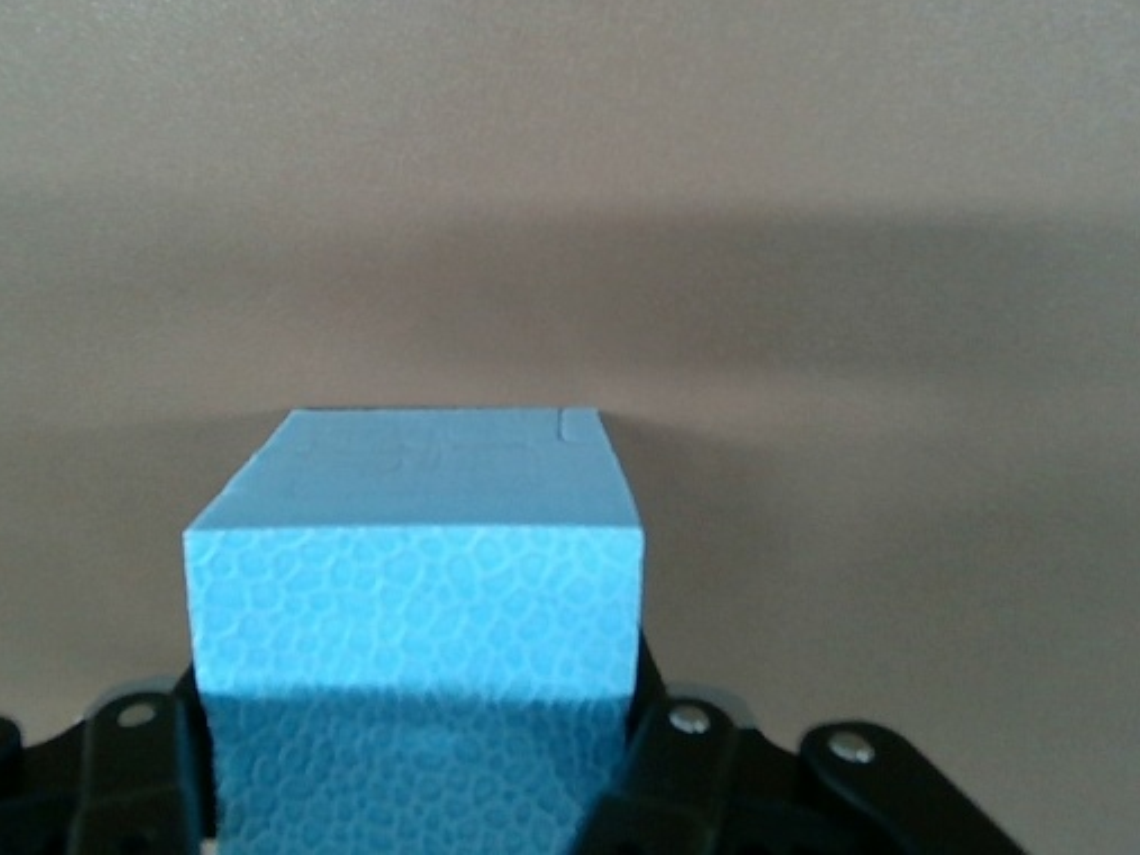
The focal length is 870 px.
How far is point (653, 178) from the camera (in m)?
0.159
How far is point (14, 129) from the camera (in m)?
0.162
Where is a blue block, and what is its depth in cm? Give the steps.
Pixel: (412, 579)
Edges: (192, 632), (637, 632)
Span in pixels = 637 - 192 = 445 px
Real span ≈ 6.0 cm
Depth = focal length * real span / span in pixels = 870 * 6.0 / 445 = 11.7 cm
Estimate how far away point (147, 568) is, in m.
0.181
